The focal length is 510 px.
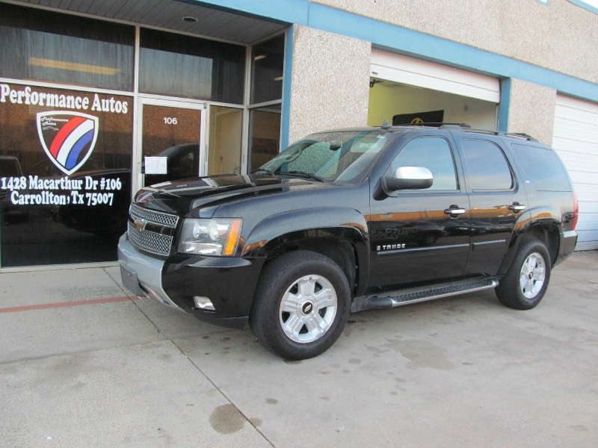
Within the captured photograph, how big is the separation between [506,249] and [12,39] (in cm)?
655

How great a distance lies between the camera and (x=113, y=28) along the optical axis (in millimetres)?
7117

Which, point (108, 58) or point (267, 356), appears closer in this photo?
point (267, 356)

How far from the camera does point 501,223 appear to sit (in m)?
5.29

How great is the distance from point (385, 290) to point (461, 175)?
1.43 metres

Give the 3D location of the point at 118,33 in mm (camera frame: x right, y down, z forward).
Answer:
(-2558, -2707, 7172)

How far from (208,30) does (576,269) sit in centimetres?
750

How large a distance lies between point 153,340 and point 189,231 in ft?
4.08

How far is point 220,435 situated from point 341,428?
29.1 inches

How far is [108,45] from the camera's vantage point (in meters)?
7.11

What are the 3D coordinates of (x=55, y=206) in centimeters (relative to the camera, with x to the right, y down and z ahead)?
(-326, -24, 678)

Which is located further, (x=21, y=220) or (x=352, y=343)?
(x=21, y=220)

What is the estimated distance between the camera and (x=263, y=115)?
322 inches

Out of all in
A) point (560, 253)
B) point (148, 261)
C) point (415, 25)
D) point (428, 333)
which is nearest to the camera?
point (148, 261)

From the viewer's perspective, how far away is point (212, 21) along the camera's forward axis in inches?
279

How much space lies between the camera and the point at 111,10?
22.0 feet

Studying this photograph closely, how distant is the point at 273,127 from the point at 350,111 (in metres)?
1.23

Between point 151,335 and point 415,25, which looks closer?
point 151,335

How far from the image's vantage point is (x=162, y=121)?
7.62 metres

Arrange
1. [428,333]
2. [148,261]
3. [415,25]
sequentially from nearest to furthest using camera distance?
[148,261]
[428,333]
[415,25]

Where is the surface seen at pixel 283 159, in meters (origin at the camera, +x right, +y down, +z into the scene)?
(-0.16, -0.69, 5.37)

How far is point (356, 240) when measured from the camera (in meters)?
4.20

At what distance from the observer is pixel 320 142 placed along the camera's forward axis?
5.27 metres
